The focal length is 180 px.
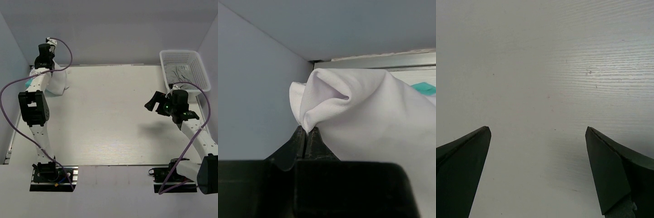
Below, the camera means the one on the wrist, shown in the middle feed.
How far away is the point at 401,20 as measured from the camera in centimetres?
23.8

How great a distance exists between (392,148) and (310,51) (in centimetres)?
26.3

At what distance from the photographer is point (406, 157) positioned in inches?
8.12

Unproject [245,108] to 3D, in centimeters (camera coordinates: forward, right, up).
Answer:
(30.2, -14.2, 0.1)

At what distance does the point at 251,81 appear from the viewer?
30.9 cm

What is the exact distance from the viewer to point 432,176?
0.690 ft

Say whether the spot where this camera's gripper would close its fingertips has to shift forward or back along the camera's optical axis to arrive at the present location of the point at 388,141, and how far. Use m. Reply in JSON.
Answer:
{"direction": "forward", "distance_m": 0.054}

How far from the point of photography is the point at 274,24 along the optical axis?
289 millimetres

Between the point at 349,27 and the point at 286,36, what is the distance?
0.123 meters

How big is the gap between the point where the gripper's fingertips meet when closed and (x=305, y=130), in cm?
2.0

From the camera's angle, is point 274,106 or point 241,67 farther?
point 274,106

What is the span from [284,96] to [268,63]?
77mm

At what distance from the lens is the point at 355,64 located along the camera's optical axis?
0.372 metres

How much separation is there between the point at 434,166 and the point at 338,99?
0.152 metres

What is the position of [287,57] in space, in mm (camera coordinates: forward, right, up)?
(379, -85, 111)

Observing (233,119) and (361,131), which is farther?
(233,119)

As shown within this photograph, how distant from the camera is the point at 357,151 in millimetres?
195

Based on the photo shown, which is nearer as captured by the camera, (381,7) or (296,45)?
(381,7)

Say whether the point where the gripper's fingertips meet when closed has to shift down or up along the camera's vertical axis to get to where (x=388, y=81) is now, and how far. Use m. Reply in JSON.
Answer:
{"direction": "up", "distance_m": 0.048}

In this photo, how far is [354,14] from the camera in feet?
0.784

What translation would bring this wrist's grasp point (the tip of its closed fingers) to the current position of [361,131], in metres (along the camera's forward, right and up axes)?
(0.047, 0.052, -0.006)

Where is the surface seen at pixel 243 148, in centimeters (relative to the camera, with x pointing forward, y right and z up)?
(30.3, -14.7, -7.0)

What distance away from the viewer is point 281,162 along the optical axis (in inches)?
2.92

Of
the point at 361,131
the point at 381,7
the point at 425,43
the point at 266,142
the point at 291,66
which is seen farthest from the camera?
the point at 291,66

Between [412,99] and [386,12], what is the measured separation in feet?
0.373

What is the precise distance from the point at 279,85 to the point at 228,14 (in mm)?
148

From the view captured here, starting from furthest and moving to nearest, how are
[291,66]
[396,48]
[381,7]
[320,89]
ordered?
[291,66] → [396,48] → [381,7] → [320,89]
